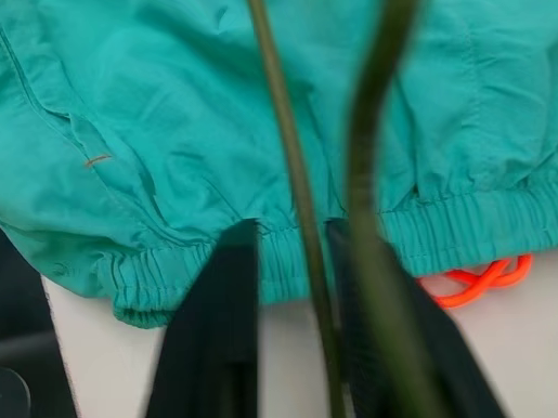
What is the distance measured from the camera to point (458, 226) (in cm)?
11.2

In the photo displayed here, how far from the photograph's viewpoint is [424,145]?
0.372 feet

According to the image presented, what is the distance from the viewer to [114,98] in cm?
12.1

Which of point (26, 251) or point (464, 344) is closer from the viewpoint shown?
point (464, 344)

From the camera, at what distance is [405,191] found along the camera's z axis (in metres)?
0.114

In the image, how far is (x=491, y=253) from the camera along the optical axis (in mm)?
112

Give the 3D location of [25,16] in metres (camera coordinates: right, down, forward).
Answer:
(-0.080, -0.061, 0.126)

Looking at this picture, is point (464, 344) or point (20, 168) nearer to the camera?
point (464, 344)

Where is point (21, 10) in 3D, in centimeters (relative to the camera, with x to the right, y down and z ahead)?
(-8.2, -6.3, 12.6)

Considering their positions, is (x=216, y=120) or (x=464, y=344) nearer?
(x=464, y=344)

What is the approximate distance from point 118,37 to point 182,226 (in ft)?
0.218

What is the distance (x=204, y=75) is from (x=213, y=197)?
0.130 ft

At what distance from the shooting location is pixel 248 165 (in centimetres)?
11.5

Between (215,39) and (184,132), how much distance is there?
31mm

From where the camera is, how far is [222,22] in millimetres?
127

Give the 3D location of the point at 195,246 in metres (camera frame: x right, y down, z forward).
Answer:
(-0.022, 0.010, 0.110)

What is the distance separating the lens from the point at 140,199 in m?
0.112

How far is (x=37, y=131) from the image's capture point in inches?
4.54

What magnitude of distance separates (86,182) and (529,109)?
0.121 m

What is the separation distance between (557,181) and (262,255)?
0.272 ft

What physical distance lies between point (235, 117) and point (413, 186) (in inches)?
2.05
